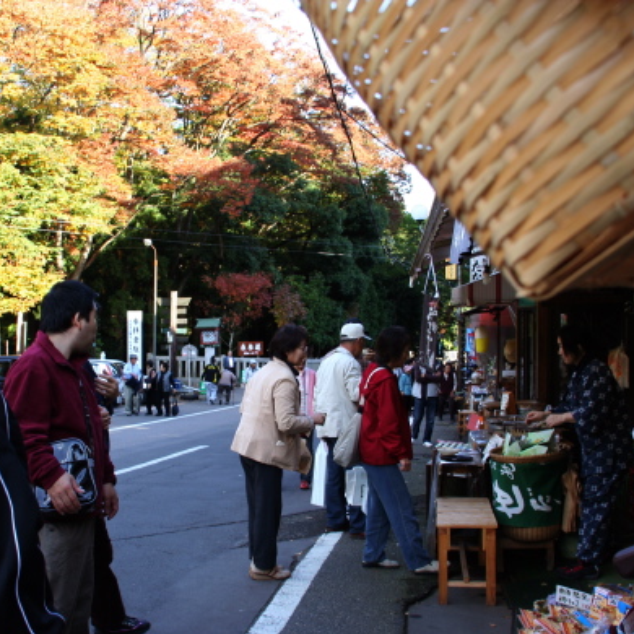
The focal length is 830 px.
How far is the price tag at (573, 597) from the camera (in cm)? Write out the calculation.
Opposite edges: (554, 593), (592, 603)
Actual span ≈ 19.3 cm
Span in pixels = √((592 − 554)² + (603 − 593)²) = 39 px
Distance from the camera = focal length × actual span / span in pixels = 830 × 19.3 / 39 = 410.7 cm
